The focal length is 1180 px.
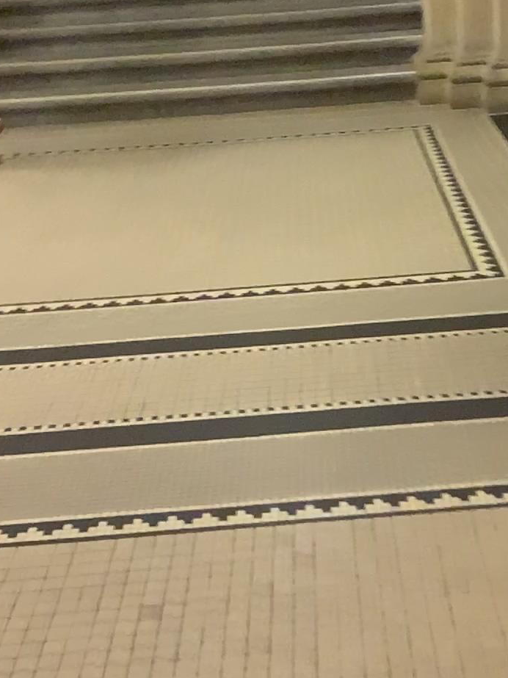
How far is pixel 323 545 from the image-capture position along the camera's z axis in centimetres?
255

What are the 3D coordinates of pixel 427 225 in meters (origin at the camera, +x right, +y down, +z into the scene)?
(0.68, -0.44, 4.52)

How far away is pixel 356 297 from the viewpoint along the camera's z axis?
3854 millimetres

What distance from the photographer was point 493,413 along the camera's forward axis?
3.03 m

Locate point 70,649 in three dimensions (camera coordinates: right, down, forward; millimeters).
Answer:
(-349, 592, 2305)

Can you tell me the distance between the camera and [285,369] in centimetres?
339

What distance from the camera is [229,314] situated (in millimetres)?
3806

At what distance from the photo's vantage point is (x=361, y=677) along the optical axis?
2139 mm

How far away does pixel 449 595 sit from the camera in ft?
7.66

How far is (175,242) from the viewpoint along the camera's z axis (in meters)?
4.54

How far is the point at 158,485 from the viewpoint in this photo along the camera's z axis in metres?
2.84
